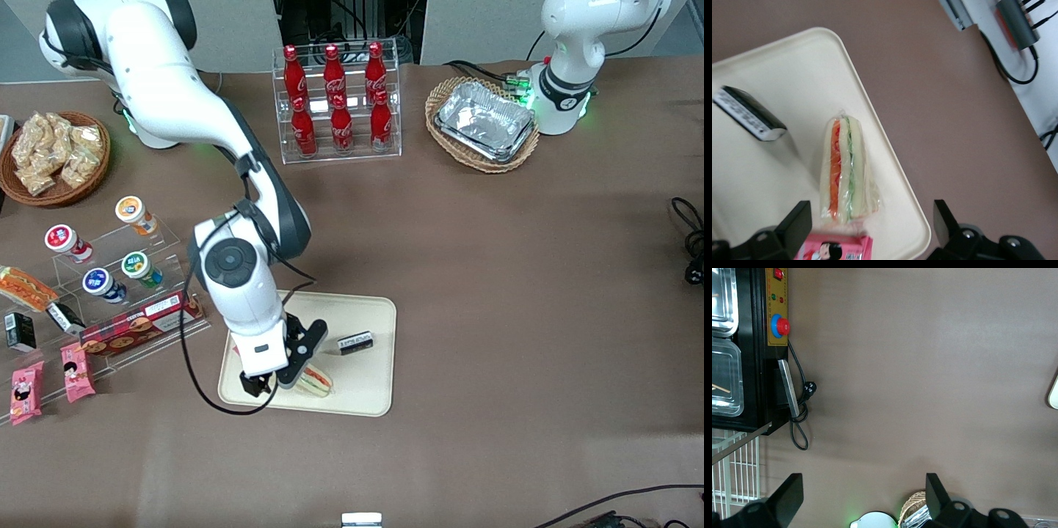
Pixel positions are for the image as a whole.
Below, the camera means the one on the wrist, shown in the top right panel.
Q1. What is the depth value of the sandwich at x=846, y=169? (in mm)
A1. around 244 millimetres

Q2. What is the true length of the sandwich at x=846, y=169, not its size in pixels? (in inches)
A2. around 5.7 inches

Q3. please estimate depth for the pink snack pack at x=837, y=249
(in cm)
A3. around 27.7 centimetres

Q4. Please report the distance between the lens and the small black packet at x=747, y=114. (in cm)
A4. around 24.3 centimetres

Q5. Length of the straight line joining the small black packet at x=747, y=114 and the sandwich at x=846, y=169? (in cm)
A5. around 13.3 centimetres

